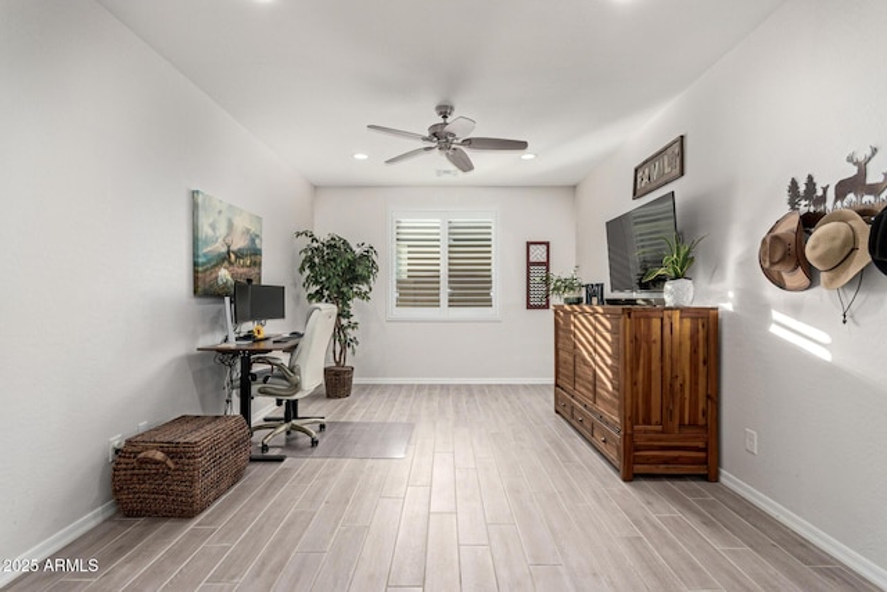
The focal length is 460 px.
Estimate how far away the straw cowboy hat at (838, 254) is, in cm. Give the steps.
Endpoints: (838, 209), (838, 289)
Actual span ≈ 34.8 cm
Apparent span = 289 - 209 = 80 px
Distance from the camera = focal length · actual span / apparent span = 460 · 34.8 / 80 = 200.1 cm
